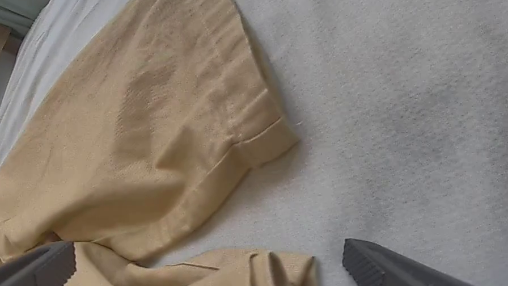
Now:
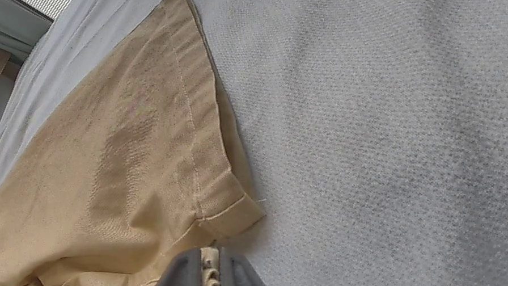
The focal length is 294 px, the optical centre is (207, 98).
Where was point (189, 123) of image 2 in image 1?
[216, 59]
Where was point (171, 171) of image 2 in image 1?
[201, 104]
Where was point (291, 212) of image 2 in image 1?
[329, 131]
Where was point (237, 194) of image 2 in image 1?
[275, 115]
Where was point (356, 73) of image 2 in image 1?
out of view
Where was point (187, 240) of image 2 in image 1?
[221, 169]
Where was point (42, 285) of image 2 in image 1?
[61, 240]
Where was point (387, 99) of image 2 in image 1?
[417, 19]
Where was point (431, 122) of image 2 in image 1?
[461, 37]
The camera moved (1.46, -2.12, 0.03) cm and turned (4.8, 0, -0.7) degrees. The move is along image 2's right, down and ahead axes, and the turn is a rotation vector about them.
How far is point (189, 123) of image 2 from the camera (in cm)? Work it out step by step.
In image 1: (216, 59)
Lens distortion: small
With the camera's turn undone = (216, 59) rotated by (-4.8, 0, 0.7) degrees = (216, 84)
Shift in y = 84 - 123 = -39 px
Pixels from centre = 84 - 98 = -14 px
Depth = (focal length * move down - pixels from centre * move ahead) / shift = (294 * (-2.12) - (-14) * 0.03) / (-39) = (-623.28 - (-0.42)) / (-39) = -622.86 / (-39) = 16.0 cm
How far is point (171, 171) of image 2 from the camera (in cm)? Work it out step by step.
In image 1: (201, 104)
Lens distortion: small
With the camera's turn undone = (201, 104) rotated by (-4.8, 0, 0.7) degrees = (201, 129)
Shift in y = 129 - 171 = -42 px
Pixels from centre = 129 - 98 = 31 px
Depth = (focal length * move down - pixels from centre * move ahead) / shift = (294 * (-2.12) - 31 * 0.03) / (-42) = (-623.28 - 0.93) / (-42) = -624.21 / (-42) = 14.9 cm
